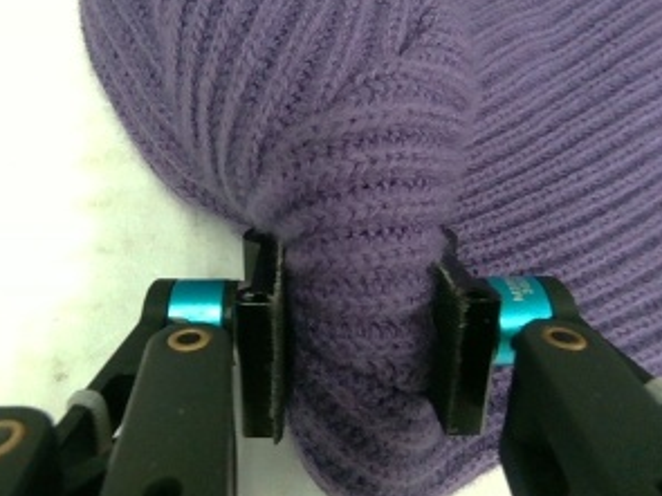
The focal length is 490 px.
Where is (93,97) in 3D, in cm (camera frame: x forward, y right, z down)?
(11.6, -5.9, -3.7)

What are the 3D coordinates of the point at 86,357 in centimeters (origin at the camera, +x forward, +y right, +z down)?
(10.1, -5.3, 2.4)

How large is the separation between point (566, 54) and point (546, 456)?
0.338ft

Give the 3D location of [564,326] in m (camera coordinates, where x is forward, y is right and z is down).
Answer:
(0.075, 0.035, 0.012)

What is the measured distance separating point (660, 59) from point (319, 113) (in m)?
0.102

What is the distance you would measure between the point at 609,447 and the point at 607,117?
0.096 m

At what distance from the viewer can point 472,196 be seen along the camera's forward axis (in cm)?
11.2

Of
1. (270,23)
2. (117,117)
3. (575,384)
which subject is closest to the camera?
(575,384)

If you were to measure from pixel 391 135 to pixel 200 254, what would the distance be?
1.78 inches

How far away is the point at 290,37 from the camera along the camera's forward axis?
0.085 m

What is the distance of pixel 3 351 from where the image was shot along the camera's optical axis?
98mm

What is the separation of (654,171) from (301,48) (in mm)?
92

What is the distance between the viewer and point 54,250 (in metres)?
0.106

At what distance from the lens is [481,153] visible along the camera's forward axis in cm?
11.5

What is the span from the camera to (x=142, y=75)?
9.7 centimetres

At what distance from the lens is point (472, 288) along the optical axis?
80mm

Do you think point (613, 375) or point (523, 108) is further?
point (523, 108)

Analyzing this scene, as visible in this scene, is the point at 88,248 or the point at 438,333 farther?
the point at 88,248

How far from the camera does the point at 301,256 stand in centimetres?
8.5

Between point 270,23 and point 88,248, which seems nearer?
point 270,23

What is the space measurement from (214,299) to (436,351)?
0.039 meters

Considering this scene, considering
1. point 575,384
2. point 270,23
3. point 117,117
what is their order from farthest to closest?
point 117,117 → point 270,23 → point 575,384

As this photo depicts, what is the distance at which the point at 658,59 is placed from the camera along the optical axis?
0.445 ft
